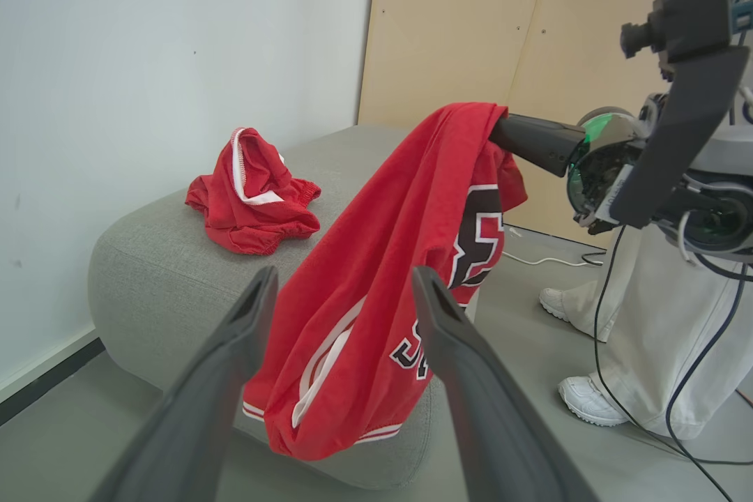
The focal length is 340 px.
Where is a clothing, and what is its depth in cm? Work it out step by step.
Pixel: (333, 391)
Opposite edges: (287, 454), (487, 104)
Size in pixels = sqrt((487 - 287)^2 + (454 - 104)^2) = 403 px
True size ≈ 29.8 cm
Depth = focal length * true size / size in pixels = 340 * 29.8 / 403 = 25.1 cm
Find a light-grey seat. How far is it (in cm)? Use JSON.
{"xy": [166, 279], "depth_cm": 42.3}
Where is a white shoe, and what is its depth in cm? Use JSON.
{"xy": [584, 399], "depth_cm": 66.5}
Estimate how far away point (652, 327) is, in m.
0.571
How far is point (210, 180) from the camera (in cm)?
45.9
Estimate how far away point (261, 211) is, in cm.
40.6
